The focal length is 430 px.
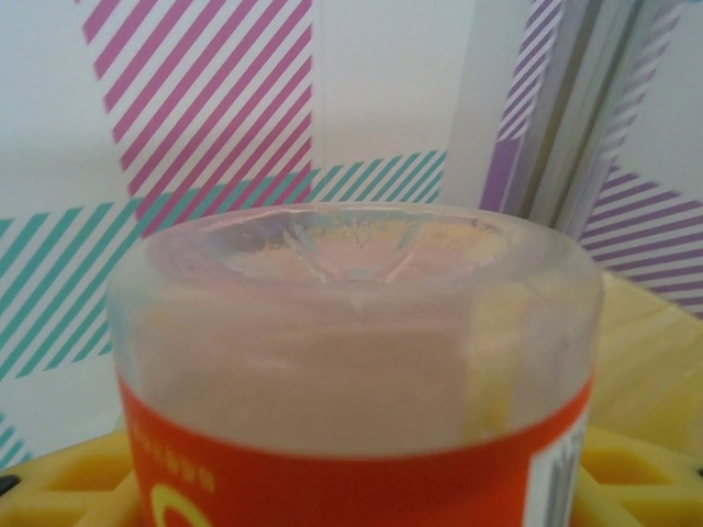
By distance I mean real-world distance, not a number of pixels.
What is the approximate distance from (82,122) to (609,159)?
0.937 ft

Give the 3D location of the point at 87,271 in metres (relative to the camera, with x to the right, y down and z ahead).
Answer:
(-0.122, 0.003, 0.201)

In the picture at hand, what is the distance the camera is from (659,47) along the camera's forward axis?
231mm

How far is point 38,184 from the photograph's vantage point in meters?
0.17

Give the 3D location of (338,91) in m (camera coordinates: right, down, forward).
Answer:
(-0.004, -0.083, 0.207)

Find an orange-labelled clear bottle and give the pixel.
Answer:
[352,329]

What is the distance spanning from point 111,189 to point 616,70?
0.27 m

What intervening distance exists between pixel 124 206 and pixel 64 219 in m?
0.02

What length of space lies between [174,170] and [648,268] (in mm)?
276

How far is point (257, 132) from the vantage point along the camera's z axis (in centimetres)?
20.0

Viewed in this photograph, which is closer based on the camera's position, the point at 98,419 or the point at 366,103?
the point at 366,103

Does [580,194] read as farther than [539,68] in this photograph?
Yes

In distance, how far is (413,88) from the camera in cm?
22.4

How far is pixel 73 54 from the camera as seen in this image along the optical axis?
0.503 ft

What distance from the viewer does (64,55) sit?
152 millimetres

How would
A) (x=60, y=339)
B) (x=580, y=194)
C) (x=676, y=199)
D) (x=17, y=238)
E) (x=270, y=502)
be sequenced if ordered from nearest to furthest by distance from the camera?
(x=270, y=502) → (x=17, y=238) → (x=60, y=339) → (x=676, y=199) → (x=580, y=194)

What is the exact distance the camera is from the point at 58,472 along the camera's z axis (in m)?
0.06

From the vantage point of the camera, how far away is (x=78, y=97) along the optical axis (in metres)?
0.16
